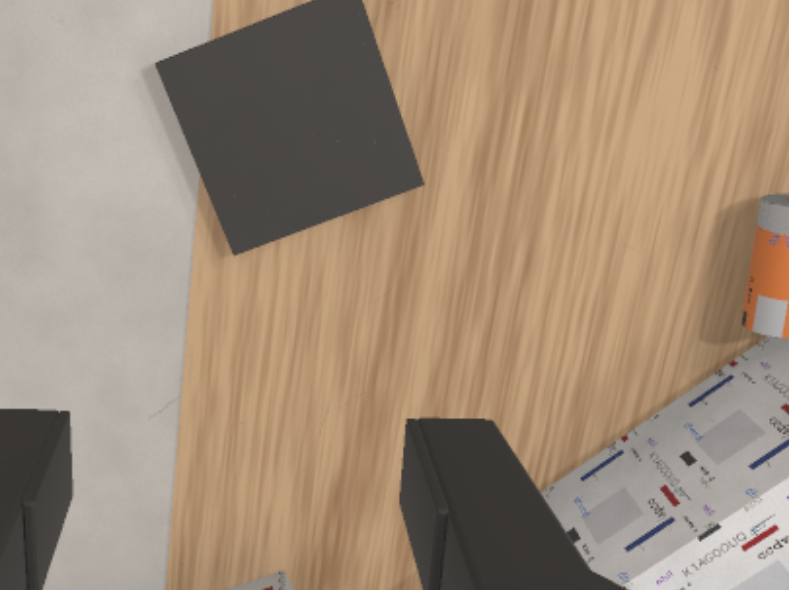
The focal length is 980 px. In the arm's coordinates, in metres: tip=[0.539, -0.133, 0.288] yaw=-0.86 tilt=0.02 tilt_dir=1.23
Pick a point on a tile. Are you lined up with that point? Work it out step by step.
Tile: at (293, 119)
Where the gripper would land: (252, 136)
Error right in the image ≈ 0.015 m
Error up in the image ≈ 0.007 m
Image right, in the arm's axes = (cos(yaw), sin(yaw)) = (cos(-0.86), sin(-0.86)) = (0.652, -0.758)
Image up, in the arm's axes = (-sin(yaw), cos(yaw)) = (0.758, 0.652)
Move = error right * image right + error up * image up = 0.015 * (0.652, -0.758) + 0.007 * (0.758, 0.652) = (0.015, -0.007) m
Goal = tip + move = (0.539, -0.133) + (0.015, -0.007) = (0.554, -0.140) m
Distance to move = sqrt(0.015^2 + (-0.007)^2) = 0.017 m
Lined up (within 0.02 m)? 0.017 < 0.02, so yes
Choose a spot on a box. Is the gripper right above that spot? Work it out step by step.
Box: at (764, 487)
Where the gripper would land: (252, 136)
Error right in the image ≈ 0.177 m
Error up in the image ≈ -0.102 m
Image right, in the arm's axes = (cos(yaw), sin(yaw)) = (cos(-0.86), sin(-0.86)) = (0.652, -0.758)
Image up, in the arm's axes = (-sin(yaw), cos(yaw)) = (0.758, 0.652)
Move = error right * image right + error up * image up = 0.177 * (0.652, -0.758) + (-0.102) * (0.758, 0.652) = (0.038, -0.201) m
Goal = tip + move = (0.539, -0.133) + (0.038, -0.201) = (0.577, -0.334) m
Distance to move = sqrt(0.038^2 + (-0.201)^2) = 0.205 m
Lined up (within 0.02 m)? 0.205 >= 0.02, so no
